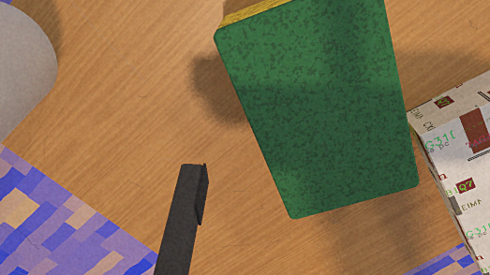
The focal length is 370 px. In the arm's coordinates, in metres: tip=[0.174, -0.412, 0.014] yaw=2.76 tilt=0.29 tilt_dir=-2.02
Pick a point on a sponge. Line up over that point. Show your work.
Sponge: pixel (322, 92)
Going straight down, the gripper lands at: (338, 120)
Gap right in the picture ≈ -0.008 m
Gap up in the picture ≈ 0.014 m
Picture right, in the arm's axes = (cos(yaw), sin(yaw)) = (cos(2.76), sin(2.76)) = (-0.928, 0.372)
Picture up, in the arm's axes = (-sin(yaw), cos(yaw)) = (-0.372, -0.928)
Move = gap right × picture right + gap up × picture up = -0.008 × (-0.928, 0.372) + 0.014 × (-0.372, -0.928) = (0.002, -0.016) m
Target = tip + move = (0.174, -0.412) + (0.002, -0.016) = (0.176, -0.428) m
Length of the move = √(0.002² + (-0.016)²) = 0.016 m
Lined up before moving (within 0.02 m)? 0.016 < 0.02, so yes
